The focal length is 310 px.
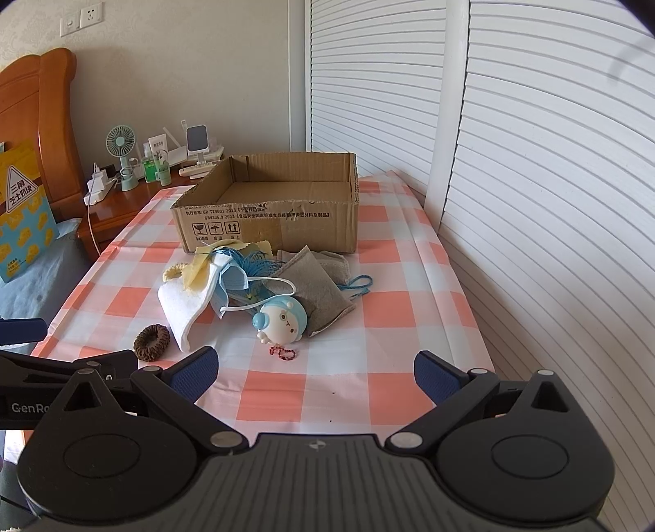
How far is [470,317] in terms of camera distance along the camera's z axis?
0.31 meters

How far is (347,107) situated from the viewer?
758 mm

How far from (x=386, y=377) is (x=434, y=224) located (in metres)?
0.35

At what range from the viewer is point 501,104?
0.30 meters

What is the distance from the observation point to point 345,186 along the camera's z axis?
553mm

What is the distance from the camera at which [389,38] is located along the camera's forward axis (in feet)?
1.62

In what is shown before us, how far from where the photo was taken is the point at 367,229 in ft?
1.48

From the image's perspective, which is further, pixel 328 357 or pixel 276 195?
pixel 276 195

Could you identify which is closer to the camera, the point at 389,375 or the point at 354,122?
the point at 389,375

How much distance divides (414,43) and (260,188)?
16.77 inches

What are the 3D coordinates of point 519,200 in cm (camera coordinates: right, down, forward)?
(26.8, -10.7, 33.4)

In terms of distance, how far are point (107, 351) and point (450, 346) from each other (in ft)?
1.22

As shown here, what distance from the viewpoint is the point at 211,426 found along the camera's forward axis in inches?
2.52

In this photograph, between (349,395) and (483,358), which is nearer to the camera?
(349,395)

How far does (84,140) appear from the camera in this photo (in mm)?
762

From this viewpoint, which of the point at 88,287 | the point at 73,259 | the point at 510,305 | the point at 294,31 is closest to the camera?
the point at 88,287

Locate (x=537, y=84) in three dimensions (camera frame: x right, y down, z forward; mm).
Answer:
(263, -236, 238)

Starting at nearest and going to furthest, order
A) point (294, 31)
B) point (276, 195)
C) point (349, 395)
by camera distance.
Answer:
point (349, 395), point (276, 195), point (294, 31)

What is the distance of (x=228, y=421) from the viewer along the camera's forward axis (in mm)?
226

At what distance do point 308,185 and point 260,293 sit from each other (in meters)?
0.32

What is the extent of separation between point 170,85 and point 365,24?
67.8cm

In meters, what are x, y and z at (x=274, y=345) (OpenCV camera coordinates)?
(-0.044, 0.064, 0.292)

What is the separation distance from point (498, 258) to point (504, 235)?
3.9cm
